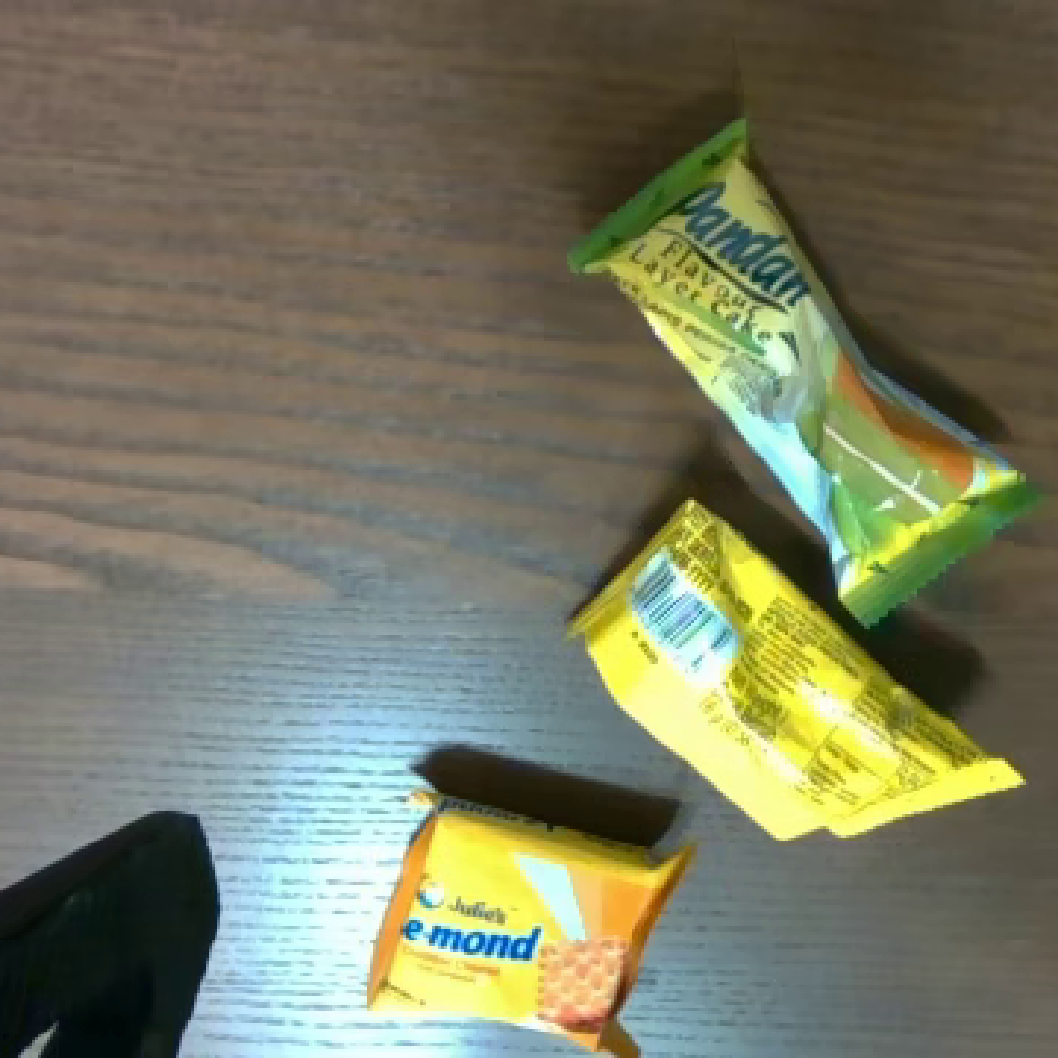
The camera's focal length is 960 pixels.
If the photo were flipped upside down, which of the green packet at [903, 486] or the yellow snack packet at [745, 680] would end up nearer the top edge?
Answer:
the yellow snack packet
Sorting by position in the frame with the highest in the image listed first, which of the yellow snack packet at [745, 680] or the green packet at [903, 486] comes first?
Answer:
the green packet
